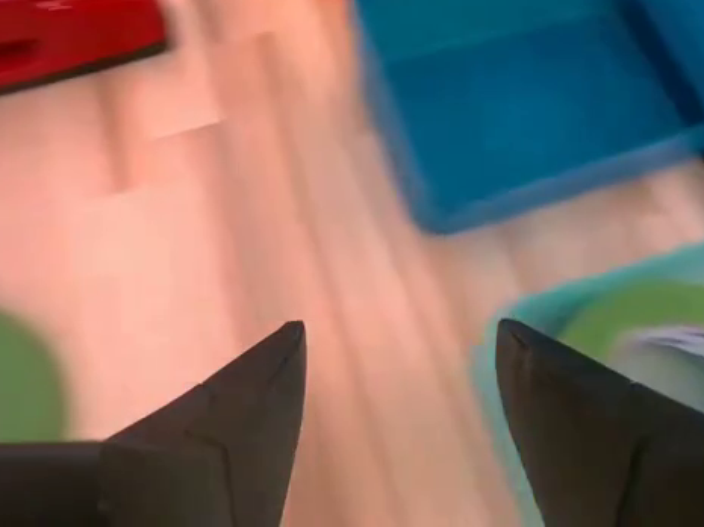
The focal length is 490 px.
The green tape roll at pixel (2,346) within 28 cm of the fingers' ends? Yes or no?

yes

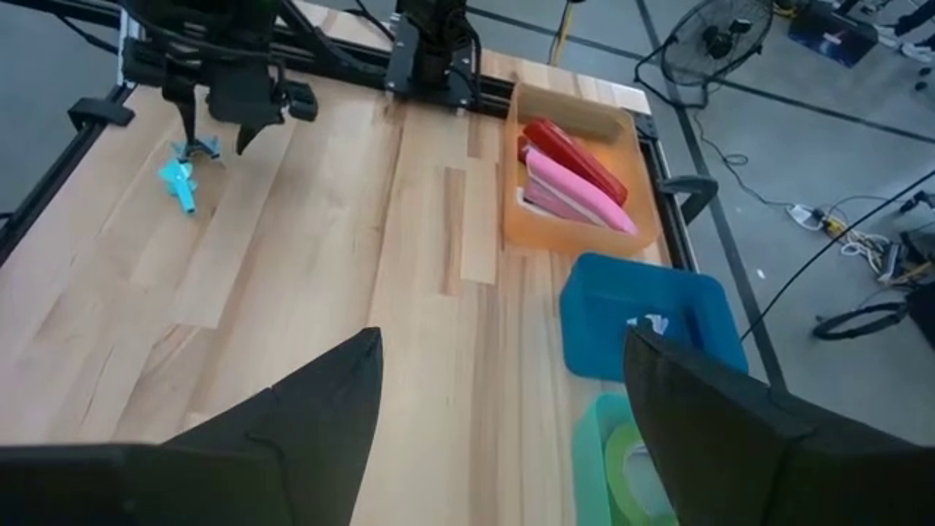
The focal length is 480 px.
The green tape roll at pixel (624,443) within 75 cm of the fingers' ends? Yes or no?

yes

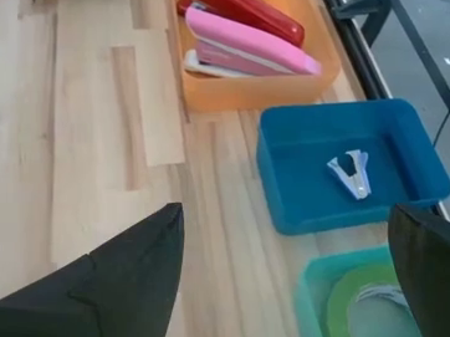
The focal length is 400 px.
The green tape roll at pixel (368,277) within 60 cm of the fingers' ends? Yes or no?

yes

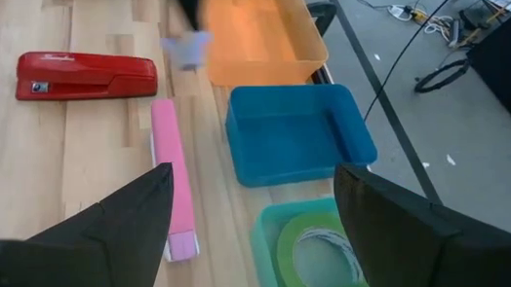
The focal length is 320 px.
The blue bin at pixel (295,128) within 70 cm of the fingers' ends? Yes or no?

yes

